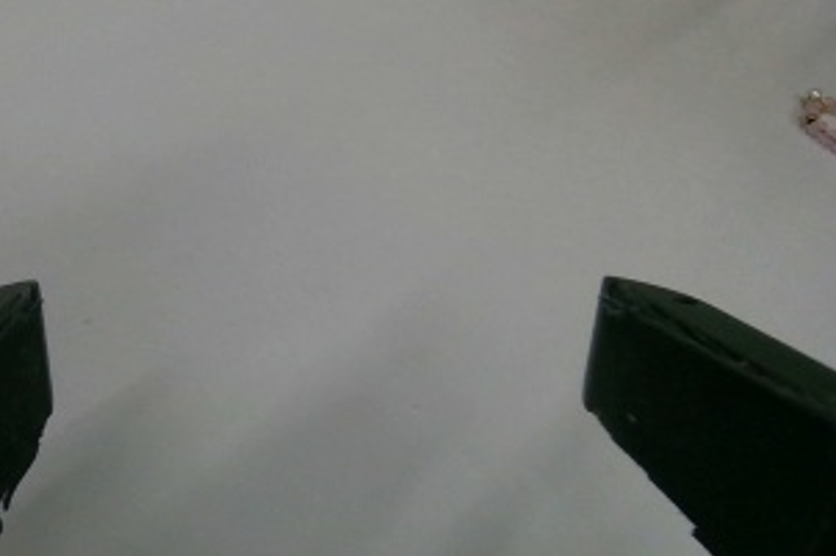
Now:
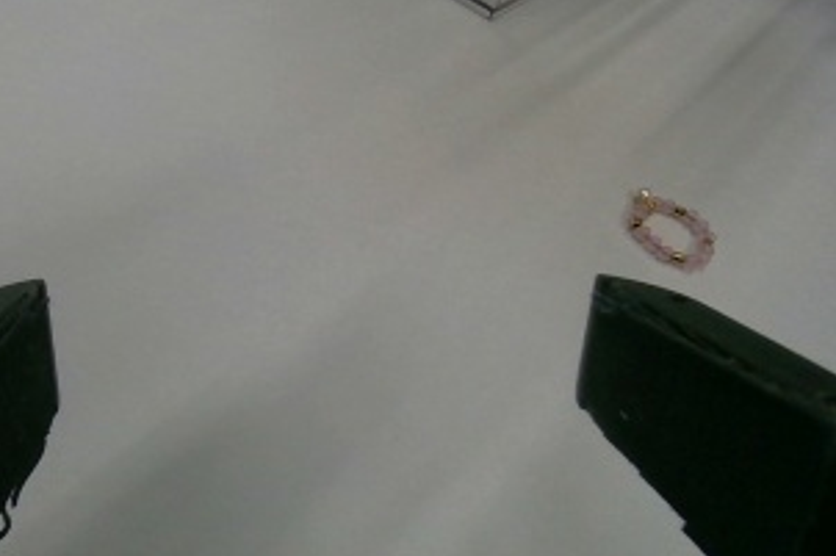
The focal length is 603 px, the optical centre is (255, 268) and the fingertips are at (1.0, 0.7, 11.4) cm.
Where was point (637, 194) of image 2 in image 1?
[806, 95]
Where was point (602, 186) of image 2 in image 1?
[760, 95]
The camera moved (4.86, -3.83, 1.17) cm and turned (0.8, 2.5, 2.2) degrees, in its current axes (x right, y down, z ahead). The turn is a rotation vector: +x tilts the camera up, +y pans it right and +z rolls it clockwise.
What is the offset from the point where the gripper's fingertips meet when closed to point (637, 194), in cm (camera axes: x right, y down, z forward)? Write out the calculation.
Same point in image 1: (806, 95)
Lens distortion: small
Without the rotation = (806, 95) rotated by (-0.8, -2.5, -2.2) degrees = (751, 91)
Disparity in x = 751 − 637 = 114 px
Pixels from centre = 751 − 255 = 496 px
Depth = (focal length × move right − pixels from centre × move ahead) ÷ disparity = (603 × 4.86 − 496 × 1.17) ÷ 114 = (2930.58 − 580.32) ÷ 114 = 2350.26 ÷ 114 = 20.6 cm
Right of the camera ≈ 13.2 cm
Down from the camera ≈ -2.6 cm
From the fingertips = (right, down, depth) − fingertips = (13.2, -2.6, 20.6) − (1.0, 0.7, 11.4) = (12.2, -3.3, 9.2) cm
Is that point where the fingertips would close? no
